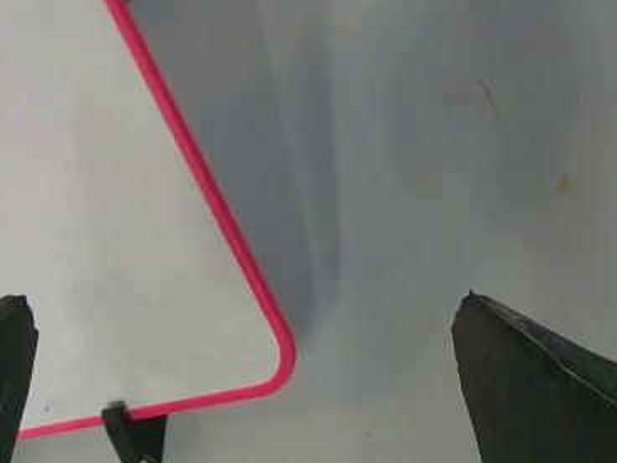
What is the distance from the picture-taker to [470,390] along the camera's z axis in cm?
14.2

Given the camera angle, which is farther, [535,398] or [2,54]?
[2,54]

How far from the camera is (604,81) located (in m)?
0.293

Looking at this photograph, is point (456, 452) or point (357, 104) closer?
point (456, 452)

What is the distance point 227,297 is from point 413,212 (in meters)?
0.093

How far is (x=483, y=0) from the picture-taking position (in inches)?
13.80

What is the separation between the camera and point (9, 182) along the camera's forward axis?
325 mm

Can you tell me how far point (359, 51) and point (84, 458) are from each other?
27.4 cm

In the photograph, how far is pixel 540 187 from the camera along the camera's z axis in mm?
291

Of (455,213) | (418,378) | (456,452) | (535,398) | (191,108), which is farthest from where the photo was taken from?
(191,108)

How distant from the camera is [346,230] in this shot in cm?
34.6

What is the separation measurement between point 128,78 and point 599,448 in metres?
0.223

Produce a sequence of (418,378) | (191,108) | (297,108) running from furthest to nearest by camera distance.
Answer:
(191,108) → (297,108) → (418,378)

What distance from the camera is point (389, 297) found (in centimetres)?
31.5

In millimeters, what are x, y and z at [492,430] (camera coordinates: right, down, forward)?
(32, 35, 129)

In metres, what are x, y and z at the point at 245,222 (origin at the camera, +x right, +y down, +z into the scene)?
(-0.035, -0.005, 0.393)

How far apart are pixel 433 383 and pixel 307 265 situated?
93 millimetres

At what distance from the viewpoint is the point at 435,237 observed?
31.4 centimetres

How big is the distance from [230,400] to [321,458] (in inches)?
1.80

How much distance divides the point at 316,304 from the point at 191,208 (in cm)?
8.7

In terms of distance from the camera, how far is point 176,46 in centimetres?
51.6

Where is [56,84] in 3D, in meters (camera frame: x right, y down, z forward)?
(-0.104, -0.060, 0.287)
